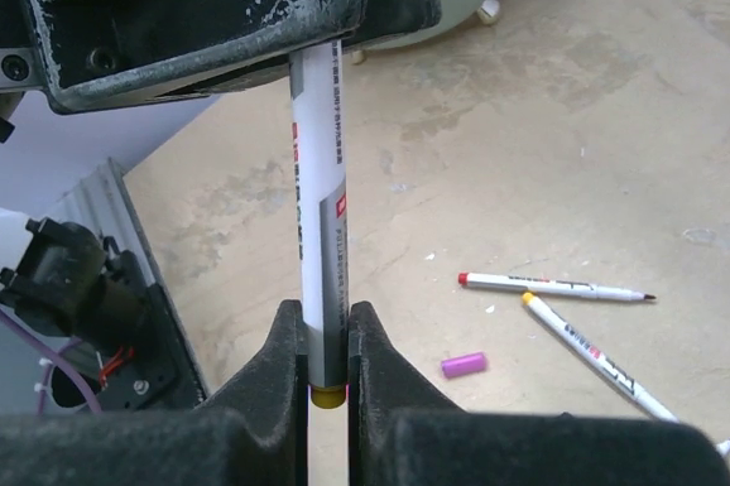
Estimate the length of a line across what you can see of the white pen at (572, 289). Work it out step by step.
Physical span ≈ 13.4 cm
Edges: (458, 278), (654, 297)
Span in the image = √((654 − 458)² + (297 − 278)²) = 197 px
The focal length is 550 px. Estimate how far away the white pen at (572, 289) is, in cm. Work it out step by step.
Distance from the camera = focal length × physical span / span in the image = 550 × 13.4 / 197 = 37.4 cm
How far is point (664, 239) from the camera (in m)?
0.382
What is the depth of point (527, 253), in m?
0.422
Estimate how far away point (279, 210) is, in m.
0.566
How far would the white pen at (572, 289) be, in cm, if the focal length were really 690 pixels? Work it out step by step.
Distance from the camera = focal length × physical span / span in the image = 690 × 13.4 / 197 = 46.9 cm
